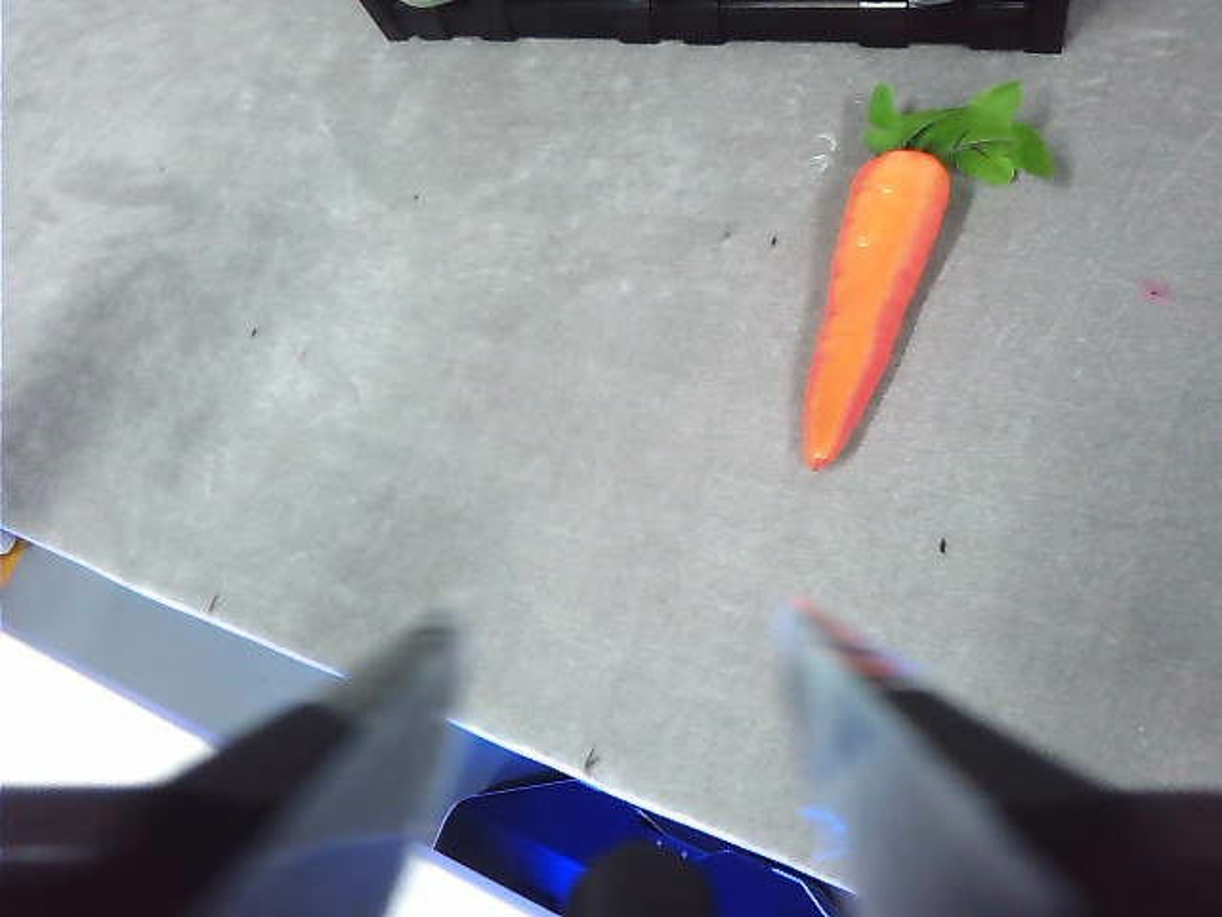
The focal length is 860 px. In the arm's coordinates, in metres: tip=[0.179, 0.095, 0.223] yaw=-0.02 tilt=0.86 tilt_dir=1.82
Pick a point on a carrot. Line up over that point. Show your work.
Carrot: pixel (902, 190)
Spot straight below the gripper: (790, 771)
Error right in the picture ~ 0.068 m
Error up in the picture ~ 0.219 m
Picture right, in the arm's axes = (cos(yaw), sin(yaw)) = (cos(-0.02), sin(-0.02)) = (1.000, -0.020)
Picture up, in the arm's axes = (-sin(yaw), cos(yaw)) = (0.020, 1.000)
Move = error right * picture right + error up * picture up = 0.068 * (1.000, -0.020) + 0.219 * (0.020, 1.000) = (0.072, 0.218) m
Target = tip + move = (0.179, 0.095) + (0.072, 0.218) = (0.251, 0.313) m
Distance to move = sqrt(0.072**2 + 0.218**2) = 0.230 m
Lined up before moving (within 0.02 m)? 0.230 >= 0.02, so no
